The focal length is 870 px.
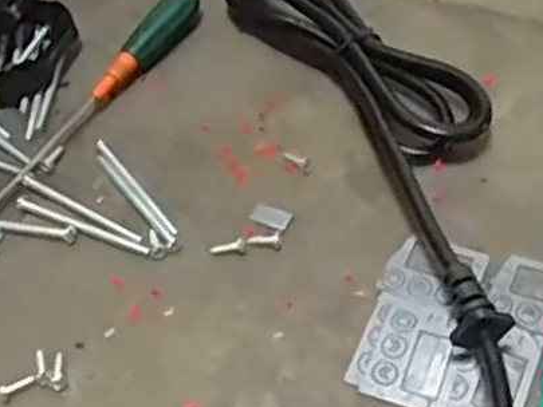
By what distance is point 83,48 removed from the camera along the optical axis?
421 mm

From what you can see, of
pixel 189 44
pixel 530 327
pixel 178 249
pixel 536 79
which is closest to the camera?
pixel 530 327

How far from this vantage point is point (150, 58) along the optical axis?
1.311 feet

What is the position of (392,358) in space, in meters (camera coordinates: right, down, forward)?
(0.041, 0.053, 0.295)

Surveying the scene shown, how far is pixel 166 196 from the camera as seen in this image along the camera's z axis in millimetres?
354

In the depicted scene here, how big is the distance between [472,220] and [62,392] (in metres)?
0.162

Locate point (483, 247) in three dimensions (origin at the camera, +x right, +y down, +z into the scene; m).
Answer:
(0.079, 0.016, 0.322)

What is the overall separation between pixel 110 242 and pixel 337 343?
0.323 ft

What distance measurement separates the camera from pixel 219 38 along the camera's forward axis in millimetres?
415

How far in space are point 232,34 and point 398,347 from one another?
0.188m

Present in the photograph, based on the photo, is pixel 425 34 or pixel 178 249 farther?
pixel 425 34

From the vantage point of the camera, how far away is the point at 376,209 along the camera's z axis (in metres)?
0.342

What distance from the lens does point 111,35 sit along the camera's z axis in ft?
1.383

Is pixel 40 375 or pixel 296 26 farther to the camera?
pixel 296 26

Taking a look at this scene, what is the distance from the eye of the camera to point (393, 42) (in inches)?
15.17

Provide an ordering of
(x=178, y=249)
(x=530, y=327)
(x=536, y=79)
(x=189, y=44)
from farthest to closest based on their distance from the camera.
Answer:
(x=189, y=44) → (x=536, y=79) → (x=178, y=249) → (x=530, y=327)

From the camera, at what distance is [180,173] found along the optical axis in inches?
14.21

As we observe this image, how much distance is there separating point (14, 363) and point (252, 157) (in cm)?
12.3

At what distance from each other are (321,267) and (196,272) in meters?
0.047

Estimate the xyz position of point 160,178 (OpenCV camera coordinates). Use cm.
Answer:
(-4.6, -1.0, 36.0)

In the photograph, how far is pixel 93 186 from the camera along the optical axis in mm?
359

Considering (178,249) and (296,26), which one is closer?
(178,249)

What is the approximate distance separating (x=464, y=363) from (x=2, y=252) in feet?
0.594
